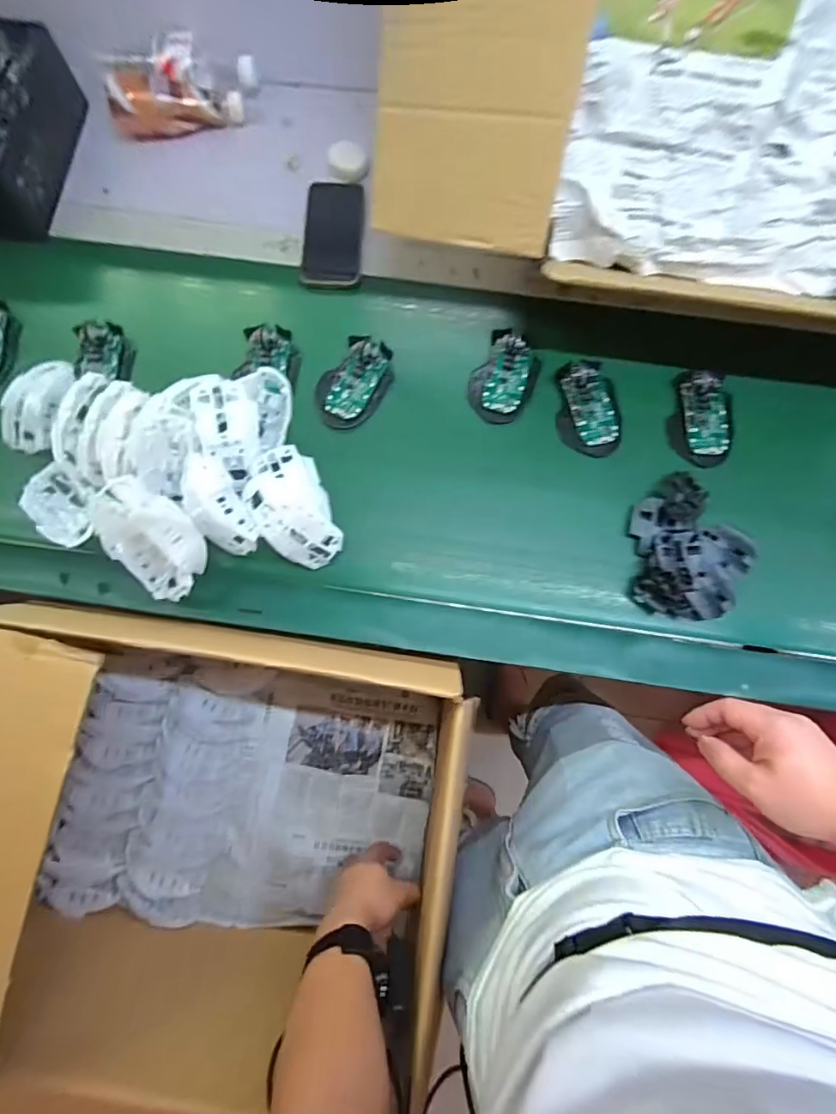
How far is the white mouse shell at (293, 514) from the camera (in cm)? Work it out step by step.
Opposite edges: (268, 451), (317, 570)
Real size ≈ 13.9 cm
Size in the image = √((317 - 268)² + (570 - 451)²) = 129 px
Focal length ≈ 490 px
Distance from the camera = focal length × real size / size in the image = 490 × 13.9 / 129 = 52.8 cm
